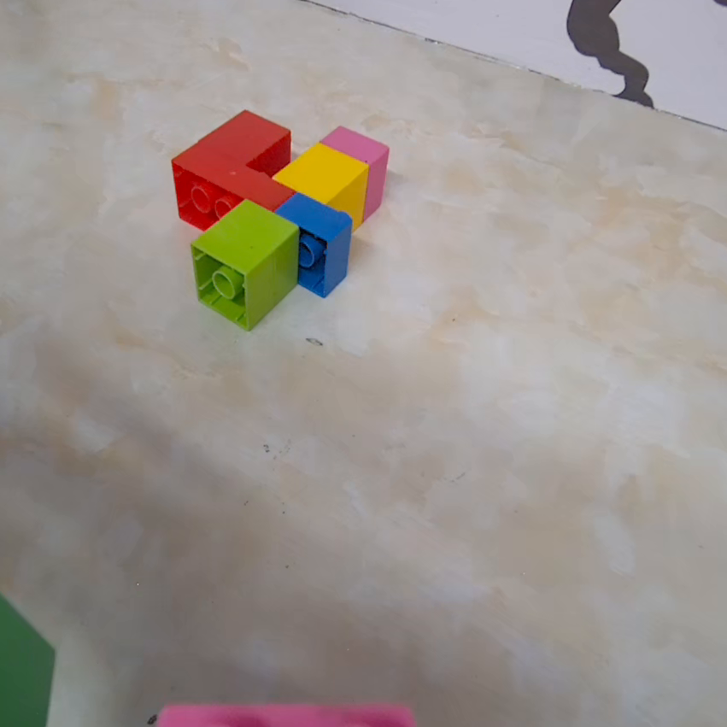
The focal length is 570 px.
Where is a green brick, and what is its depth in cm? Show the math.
Pixel: (248, 249)
Endpoints: (212, 227), (282, 297)
Span in pixels = √((282 − 212)² + (297 − 227)²) = 99 px
Actual span ≈ 4.2 cm
Distance from the camera = focal length × actual span / span in pixels = 570 × 4.2 / 99 = 24.2 cm
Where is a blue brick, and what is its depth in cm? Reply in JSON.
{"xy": [327, 224], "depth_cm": 25.9}
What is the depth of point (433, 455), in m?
0.232
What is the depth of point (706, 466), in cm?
23.1
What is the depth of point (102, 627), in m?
0.193
